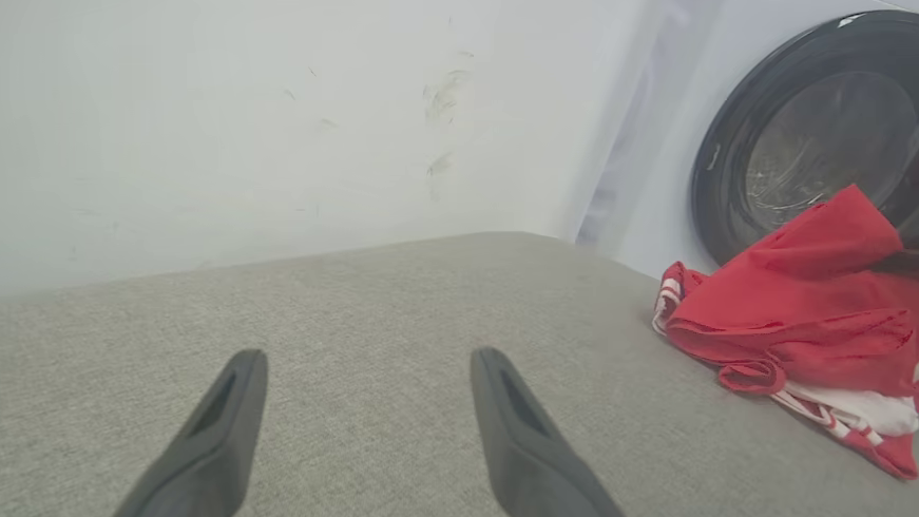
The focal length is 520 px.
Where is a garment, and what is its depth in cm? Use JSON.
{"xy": [833, 336], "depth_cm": 31.9}
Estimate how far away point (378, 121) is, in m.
0.632
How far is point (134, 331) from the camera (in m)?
0.274
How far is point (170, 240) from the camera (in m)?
0.533
